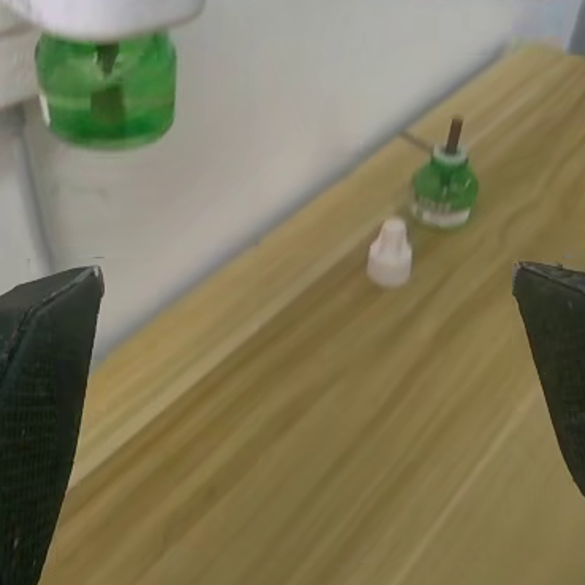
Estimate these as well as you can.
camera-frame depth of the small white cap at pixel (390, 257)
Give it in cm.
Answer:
About 38.1 cm
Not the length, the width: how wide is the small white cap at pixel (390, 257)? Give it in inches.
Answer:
About 1.0 in
